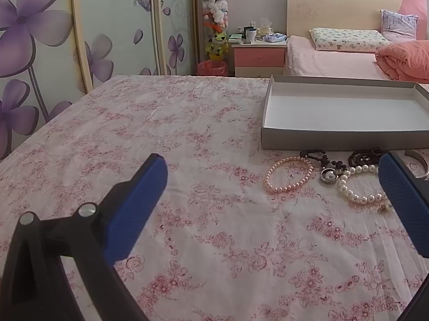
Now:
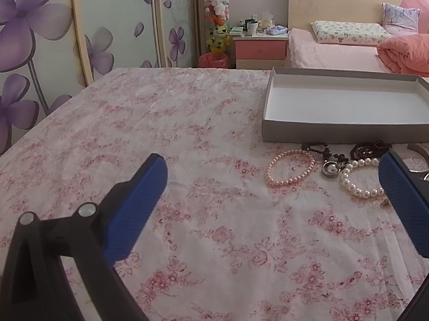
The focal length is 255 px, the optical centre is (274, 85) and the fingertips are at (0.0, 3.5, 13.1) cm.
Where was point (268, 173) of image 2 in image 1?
[267, 180]
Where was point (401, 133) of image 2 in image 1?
[399, 139]
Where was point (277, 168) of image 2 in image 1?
[276, 175]
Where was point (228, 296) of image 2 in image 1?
[229, 299]
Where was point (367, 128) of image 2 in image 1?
[365, 135]
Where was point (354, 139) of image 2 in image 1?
[352, 146]
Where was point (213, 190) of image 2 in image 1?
[212, 197]
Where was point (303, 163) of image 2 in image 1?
[302, 170]
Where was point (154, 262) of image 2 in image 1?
[155, 266]
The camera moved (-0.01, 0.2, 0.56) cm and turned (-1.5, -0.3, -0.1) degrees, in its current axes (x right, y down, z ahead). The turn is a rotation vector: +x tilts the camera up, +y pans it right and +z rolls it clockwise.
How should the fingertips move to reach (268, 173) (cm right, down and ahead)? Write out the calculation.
Match in image 1: (267, 180)
Lens distortion: small
Corrected for the turn = (267, 180) rotated by (1.5, 0.3, 0.1) degrees = (268, 172)
Parallax in y = 172 - 173 = -1 px, too small to triangulate
Depth by eye: about 28.1 cm
Right of the camera: about -0.7 cm
Down from the camera: about 10.2 cm
Offset = (right, down, depth) - fingertips = (-0.7, 10.2, 28.1) - (0.0, 3.5, 13.1) = (-0.7, 6.7, 15.0) cm
Between the fingers? no
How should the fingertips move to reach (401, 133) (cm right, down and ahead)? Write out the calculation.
Match in image 1: (399, 139)
Lens distortion: too large to triangulate
Depth by eye: about 32.3 cm
Right of the camera: about 17.9 cm
Down from the camera: about 6.8 cm
Offset = (right, down, depth) - fingertips = (17.9, 6.8, 32.3) - (0.0, 3.5, 13.1) = (17.9, 3.3, 19.2) cm
Between the fingers? no
